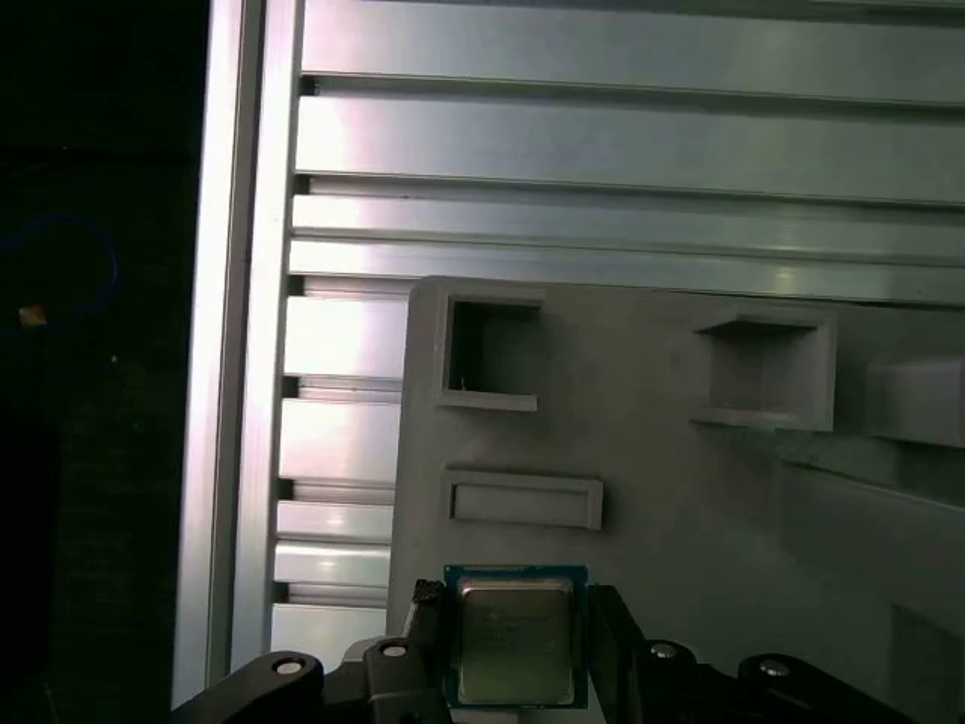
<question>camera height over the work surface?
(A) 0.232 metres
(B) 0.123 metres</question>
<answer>A</answer>
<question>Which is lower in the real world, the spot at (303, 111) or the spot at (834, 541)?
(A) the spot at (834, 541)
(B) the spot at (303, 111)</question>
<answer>B</answer>
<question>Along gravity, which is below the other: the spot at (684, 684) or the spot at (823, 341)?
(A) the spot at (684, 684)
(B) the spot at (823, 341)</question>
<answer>B</answer>
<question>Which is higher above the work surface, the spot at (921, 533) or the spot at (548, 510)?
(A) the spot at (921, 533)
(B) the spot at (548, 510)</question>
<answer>A</answer>
